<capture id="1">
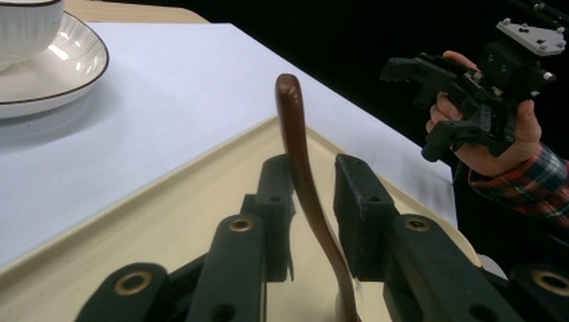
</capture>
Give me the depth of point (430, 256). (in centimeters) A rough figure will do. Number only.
6
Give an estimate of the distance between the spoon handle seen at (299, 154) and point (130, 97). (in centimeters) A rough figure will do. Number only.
24
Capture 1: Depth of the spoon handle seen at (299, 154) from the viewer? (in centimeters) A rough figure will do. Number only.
9
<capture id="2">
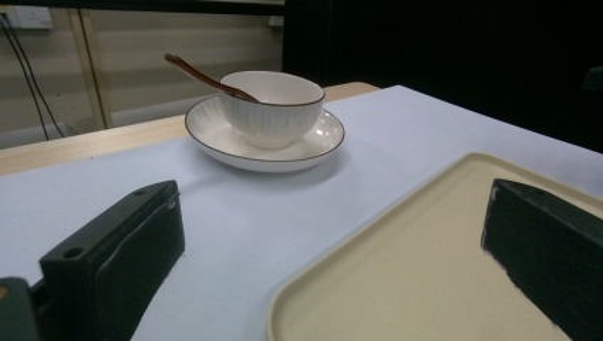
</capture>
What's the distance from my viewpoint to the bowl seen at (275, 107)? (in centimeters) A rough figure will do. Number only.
29
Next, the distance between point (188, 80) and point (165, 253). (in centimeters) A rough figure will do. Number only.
166
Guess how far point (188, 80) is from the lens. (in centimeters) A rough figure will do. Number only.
157
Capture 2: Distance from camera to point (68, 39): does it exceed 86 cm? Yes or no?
Yes
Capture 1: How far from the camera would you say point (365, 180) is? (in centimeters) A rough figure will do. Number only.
9
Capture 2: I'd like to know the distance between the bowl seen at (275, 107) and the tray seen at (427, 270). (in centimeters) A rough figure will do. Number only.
19
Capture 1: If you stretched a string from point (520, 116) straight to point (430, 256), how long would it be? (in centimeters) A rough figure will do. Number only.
33
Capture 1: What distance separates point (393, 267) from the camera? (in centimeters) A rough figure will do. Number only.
7
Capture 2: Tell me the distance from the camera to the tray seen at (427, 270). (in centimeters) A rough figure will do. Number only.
24
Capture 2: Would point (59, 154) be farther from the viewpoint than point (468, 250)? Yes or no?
Yes
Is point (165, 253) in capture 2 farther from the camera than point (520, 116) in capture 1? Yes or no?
No
